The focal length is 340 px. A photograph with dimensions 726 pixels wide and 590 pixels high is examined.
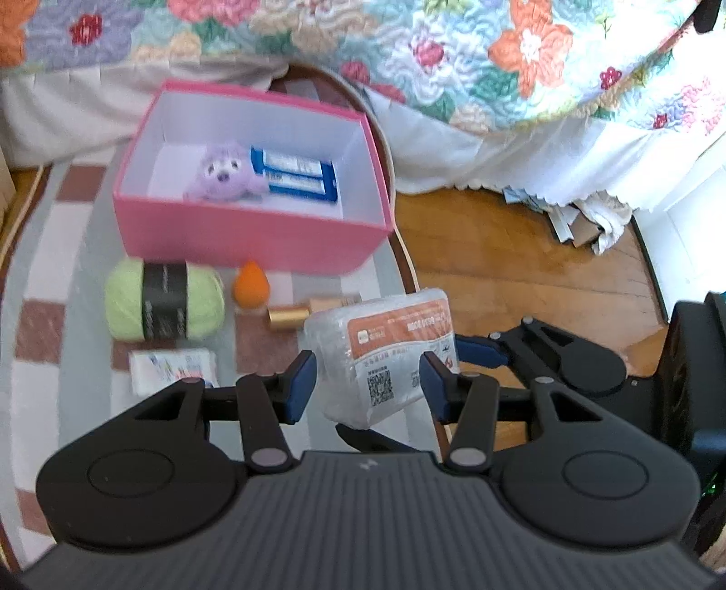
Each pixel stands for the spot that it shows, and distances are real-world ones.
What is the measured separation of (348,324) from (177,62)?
444 millimetres

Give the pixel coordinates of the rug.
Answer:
[68, 363]

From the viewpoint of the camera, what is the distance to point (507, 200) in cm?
70.1

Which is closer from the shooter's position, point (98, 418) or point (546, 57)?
point (98, 418)

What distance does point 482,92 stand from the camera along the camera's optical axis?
1.294ft

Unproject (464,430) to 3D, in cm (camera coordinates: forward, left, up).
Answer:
(6.9, -2.2, -3.4)

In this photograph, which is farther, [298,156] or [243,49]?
[298,156]

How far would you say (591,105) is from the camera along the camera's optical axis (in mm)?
488

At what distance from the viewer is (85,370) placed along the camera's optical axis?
0.775 ft

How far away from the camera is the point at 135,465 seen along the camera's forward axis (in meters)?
0.049

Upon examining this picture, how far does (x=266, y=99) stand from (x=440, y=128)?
0.823 ft

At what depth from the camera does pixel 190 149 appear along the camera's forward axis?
410 mm

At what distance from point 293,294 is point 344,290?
0.066 m

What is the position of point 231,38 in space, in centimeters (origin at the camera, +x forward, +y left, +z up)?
(34.2, 17.9, 32.4)

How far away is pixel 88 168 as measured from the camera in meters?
0.323

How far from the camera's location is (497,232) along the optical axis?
2.164 feet

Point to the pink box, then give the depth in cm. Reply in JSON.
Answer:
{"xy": [245, 236], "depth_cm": 31.6}

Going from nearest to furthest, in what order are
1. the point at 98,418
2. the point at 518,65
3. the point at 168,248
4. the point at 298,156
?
the point at 98,418
the point at 168,248
the point at 518,65
the point at 298,156

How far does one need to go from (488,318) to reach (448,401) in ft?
1.506
